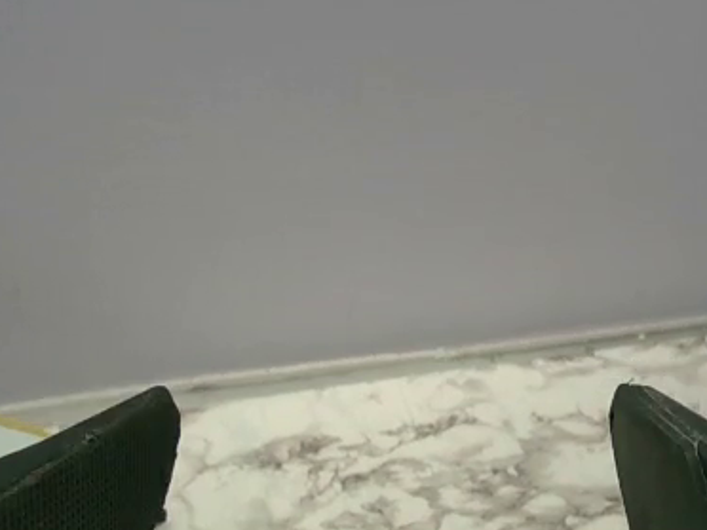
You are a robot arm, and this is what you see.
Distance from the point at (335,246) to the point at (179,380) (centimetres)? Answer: 21.8 cm
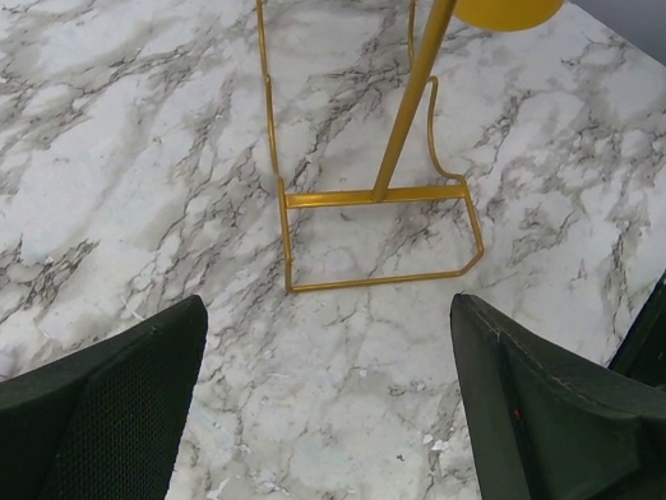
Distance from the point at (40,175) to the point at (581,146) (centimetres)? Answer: 49.7 cm
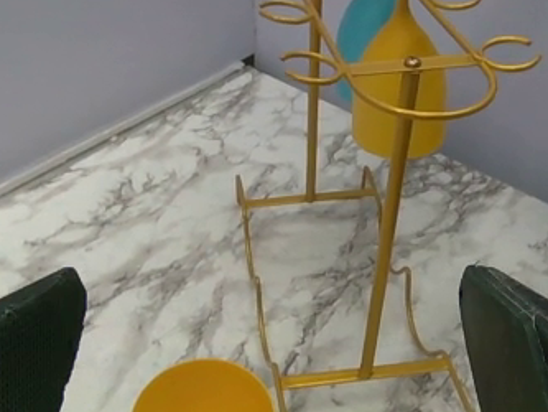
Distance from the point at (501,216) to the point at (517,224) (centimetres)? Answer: 2.2 cm
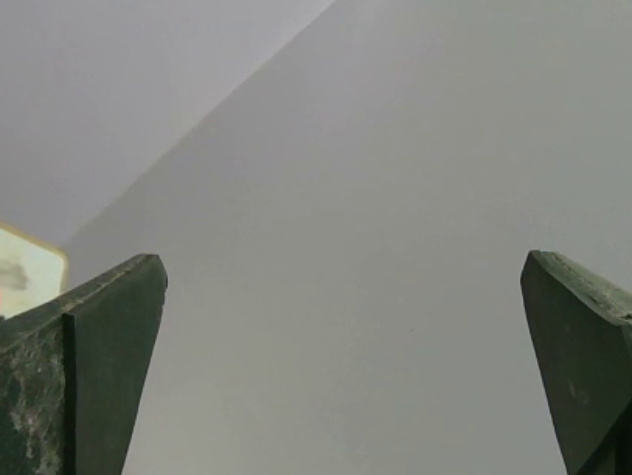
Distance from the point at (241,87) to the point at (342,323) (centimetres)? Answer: 49.8 cm
